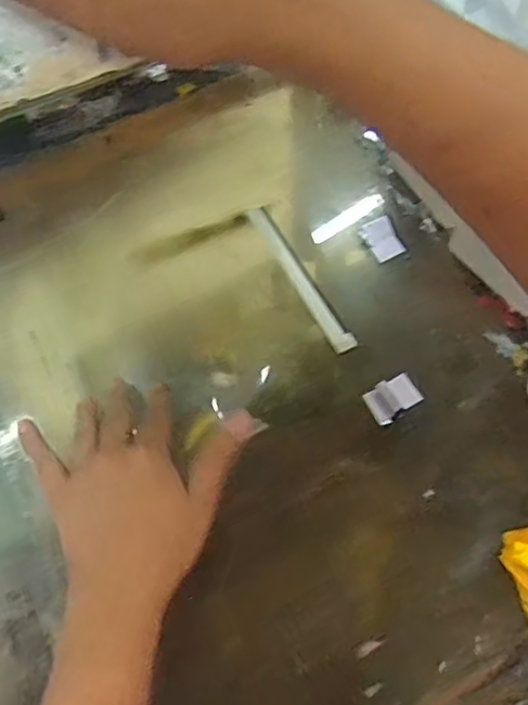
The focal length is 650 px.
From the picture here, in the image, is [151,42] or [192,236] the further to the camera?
[192,236]

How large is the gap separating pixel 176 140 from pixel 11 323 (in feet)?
0.78

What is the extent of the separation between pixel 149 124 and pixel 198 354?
0.26 meters

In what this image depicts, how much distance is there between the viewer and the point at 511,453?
1.643 feet

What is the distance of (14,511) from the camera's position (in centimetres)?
49.0

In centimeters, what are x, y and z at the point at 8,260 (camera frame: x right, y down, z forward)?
(-23.0, -8.3, 58.8)

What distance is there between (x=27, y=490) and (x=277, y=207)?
319mm

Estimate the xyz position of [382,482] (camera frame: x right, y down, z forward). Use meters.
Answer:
(0.102, 0.111, 0.559)

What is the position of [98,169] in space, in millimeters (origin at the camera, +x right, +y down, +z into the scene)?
(-158, -175, 620)

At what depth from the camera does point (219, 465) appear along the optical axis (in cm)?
43.2

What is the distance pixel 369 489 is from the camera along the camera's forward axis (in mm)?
564

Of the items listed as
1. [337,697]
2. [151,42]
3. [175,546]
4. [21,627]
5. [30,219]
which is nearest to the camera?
[151,42]

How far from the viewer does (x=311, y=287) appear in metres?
0.56

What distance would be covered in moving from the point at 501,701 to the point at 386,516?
0.546 ft

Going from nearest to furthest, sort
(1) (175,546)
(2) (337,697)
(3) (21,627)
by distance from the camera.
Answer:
1. (1) (175,546)
2. (3) (21,627)
3. (2) (337,697)

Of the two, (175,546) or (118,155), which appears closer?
(175,546)

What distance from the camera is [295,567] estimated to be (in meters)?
0.57

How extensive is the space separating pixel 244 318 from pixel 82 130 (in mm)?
274

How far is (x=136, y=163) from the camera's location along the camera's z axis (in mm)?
623

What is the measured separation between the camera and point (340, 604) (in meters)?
0.56

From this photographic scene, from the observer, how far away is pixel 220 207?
60.2 centimetres

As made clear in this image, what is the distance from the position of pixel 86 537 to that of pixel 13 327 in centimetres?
23.3
